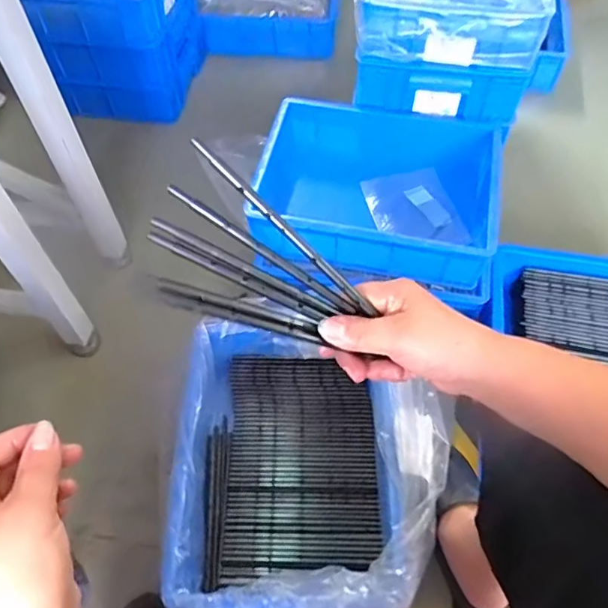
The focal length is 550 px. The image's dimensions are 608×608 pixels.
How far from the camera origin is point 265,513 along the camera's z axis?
32.18 inches

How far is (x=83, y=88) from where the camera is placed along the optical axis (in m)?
1.35

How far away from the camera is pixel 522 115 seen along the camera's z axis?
1610 mm

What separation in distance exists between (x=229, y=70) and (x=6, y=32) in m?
0.92

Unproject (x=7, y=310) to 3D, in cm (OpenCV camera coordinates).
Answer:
(-51.2, 1.2, 95.7)

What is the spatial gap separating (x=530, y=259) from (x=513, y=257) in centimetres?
3.2

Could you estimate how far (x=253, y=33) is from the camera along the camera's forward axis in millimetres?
1533

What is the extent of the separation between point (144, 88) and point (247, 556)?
41.47 inches

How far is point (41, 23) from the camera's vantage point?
121.1 centimetres

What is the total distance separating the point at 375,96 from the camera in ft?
3.40

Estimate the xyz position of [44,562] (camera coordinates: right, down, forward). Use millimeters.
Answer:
(-138, 137, 295)

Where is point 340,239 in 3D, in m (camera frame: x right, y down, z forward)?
(0.061, -0.107, 0.916)

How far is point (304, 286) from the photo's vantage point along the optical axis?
390mm

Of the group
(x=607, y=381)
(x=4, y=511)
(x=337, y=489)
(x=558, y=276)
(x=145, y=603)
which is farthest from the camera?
(x=558, y=276)

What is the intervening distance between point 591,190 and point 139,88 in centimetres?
125.7

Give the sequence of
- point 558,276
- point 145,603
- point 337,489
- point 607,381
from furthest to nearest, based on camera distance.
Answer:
point 558,276 > point 337,489 > point 145,603 > point 607,381

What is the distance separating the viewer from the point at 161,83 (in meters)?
1.28

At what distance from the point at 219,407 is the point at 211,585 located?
0.888 ft

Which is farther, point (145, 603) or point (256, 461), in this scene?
point (256, 461)

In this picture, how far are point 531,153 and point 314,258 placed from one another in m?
1.50

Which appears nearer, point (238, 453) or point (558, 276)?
point (238, 453)

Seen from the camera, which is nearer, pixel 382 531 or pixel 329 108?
pixel 382 531

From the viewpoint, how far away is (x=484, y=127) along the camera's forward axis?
1041mm
